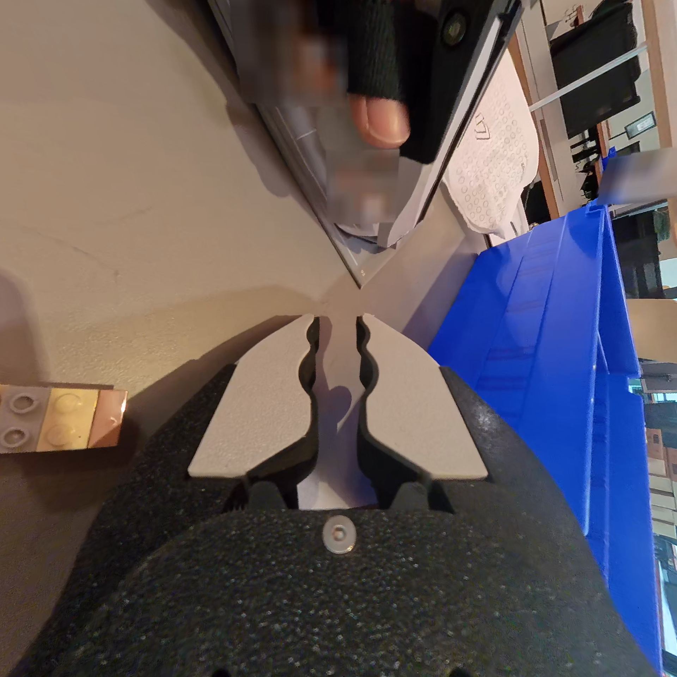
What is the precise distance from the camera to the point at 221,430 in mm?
72

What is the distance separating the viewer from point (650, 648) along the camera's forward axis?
18.1 cm

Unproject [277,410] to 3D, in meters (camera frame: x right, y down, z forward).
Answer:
(-0.017, 0.020, 0.078)

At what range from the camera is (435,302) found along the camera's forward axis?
0.240m

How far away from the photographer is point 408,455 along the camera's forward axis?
0.067 meters

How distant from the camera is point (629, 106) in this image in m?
1.731

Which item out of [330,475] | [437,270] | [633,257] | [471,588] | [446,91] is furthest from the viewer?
[633,257]

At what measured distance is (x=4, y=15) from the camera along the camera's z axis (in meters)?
0.087

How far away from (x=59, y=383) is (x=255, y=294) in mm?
74

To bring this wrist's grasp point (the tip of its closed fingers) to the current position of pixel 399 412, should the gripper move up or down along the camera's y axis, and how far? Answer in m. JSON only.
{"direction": "down", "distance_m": 0.030}

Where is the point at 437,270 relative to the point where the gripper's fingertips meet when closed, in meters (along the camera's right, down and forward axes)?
(0.086, -0.049, 0.102)

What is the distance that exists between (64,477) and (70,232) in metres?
0.077

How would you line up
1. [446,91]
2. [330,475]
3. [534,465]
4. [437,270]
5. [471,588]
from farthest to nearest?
[437,270], [330,475], [446,91], [534,465], [471,588]

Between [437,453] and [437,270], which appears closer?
[437,453]

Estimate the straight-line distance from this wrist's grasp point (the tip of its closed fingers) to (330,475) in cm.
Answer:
8.3

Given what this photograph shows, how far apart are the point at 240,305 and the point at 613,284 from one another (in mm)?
338

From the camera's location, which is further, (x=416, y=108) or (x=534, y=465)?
(x=416, y=108)

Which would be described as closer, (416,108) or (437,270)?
(416,108)

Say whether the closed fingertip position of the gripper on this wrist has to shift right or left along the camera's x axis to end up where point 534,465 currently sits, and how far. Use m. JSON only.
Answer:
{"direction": "right", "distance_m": 0.046}

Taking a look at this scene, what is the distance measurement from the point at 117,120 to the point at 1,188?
0.045 meters

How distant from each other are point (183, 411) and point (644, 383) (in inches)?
122.97

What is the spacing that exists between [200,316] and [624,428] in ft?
1.268

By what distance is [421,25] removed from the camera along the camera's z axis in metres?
0.088

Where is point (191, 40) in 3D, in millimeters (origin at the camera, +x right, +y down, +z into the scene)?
(-64, -130, 124)

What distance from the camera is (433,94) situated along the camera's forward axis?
92 millimetres

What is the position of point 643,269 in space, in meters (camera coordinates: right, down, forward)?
(1.961, -0.443, 1.827)

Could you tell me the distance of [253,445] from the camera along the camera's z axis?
0.069 m
